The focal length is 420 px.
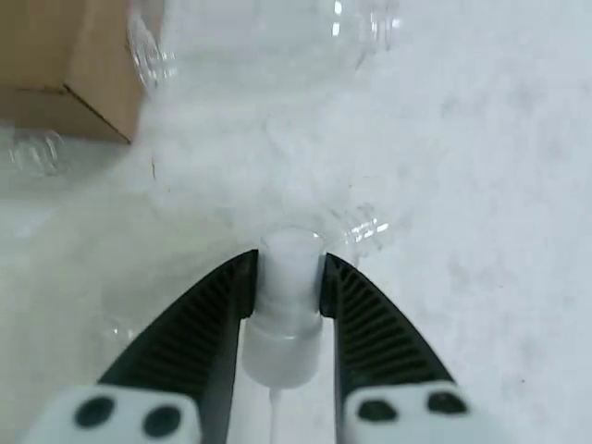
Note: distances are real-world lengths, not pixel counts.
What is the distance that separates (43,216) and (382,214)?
15.6 centimetres

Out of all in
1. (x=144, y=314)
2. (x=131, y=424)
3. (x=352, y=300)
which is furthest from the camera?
(x=144, y=314)

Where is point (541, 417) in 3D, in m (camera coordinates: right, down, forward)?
(0.100, 0.082, 0.175)

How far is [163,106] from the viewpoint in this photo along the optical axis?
20.1 centimetres

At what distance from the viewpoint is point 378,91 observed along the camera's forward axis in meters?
0.20

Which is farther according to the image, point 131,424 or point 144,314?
point 144,314

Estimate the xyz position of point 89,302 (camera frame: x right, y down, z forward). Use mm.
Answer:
(-96, 35, 186)

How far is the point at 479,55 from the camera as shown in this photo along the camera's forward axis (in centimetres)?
20.3

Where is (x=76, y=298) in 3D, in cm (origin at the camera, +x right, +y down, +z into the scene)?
(-10.1, 3.4, 18.7)

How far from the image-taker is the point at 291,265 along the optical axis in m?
0.13

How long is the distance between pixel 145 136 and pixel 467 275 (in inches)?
6.37

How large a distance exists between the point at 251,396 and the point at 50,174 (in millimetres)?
138

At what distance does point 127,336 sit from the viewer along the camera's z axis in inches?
7.22

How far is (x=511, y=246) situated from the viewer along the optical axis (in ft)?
0.61

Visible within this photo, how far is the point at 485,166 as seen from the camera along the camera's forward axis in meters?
0.19

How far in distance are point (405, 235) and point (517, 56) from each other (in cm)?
10.4

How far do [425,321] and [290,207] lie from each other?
0.08 metres

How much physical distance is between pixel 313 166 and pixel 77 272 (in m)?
0.12

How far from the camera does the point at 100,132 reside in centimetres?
18.7

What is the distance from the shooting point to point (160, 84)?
0.20 meters

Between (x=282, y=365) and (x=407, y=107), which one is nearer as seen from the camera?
(x=282, y=365)

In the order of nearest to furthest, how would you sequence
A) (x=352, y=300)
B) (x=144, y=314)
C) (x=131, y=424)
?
(x=131, y=424), (x=352, y=300), (x=144, y=314)

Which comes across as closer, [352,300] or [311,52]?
[352,300]
